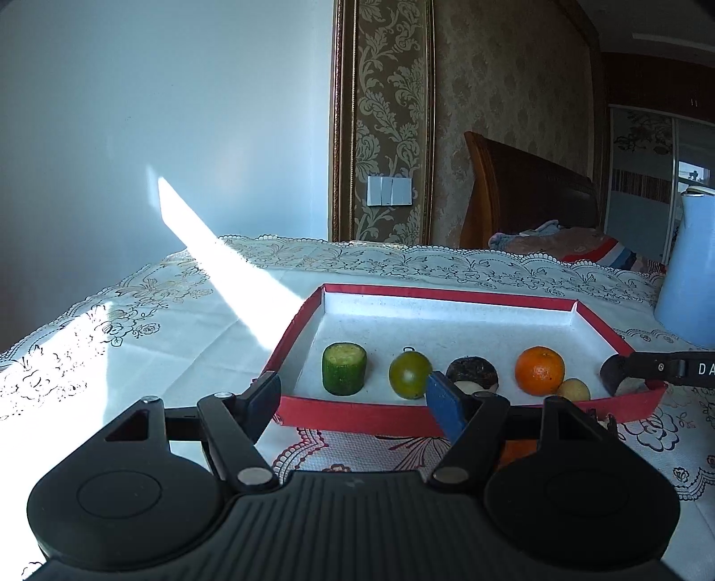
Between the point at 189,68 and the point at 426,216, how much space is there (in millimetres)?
887

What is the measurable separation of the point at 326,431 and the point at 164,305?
0.295m

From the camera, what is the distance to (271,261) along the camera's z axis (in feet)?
1.884

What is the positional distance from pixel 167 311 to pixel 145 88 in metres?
0.641

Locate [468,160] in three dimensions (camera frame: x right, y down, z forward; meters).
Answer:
(0.474, -0.562, 1.230)

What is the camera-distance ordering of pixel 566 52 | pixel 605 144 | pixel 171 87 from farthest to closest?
pixel 605 144
pixel 566 52
pixel 171 87

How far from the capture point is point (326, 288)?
362 millimetres

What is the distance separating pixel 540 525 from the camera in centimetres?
4.1

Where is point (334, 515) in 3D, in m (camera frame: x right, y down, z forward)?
(-0.003, 0.038, 0.049)

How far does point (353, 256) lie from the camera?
24.07 inches

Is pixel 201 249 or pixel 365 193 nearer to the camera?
pixel 201 249

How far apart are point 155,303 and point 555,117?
2.271m

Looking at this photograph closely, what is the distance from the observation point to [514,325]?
0.349m

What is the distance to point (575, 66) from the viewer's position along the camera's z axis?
165.8 cm

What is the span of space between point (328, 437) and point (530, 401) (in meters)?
0.158

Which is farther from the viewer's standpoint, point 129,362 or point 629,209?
point 629,209

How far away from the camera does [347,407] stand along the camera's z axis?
189 mm

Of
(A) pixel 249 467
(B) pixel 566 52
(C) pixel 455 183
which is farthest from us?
(B) pixel 566 52

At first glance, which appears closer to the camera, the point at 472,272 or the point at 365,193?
the point at 472,272

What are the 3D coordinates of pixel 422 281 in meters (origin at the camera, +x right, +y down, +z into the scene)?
(0.102, -0.024, 0.488)

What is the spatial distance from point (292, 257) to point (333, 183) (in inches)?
14.54

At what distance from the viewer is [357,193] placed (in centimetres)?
93.4

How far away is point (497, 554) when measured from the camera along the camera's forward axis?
38 mm
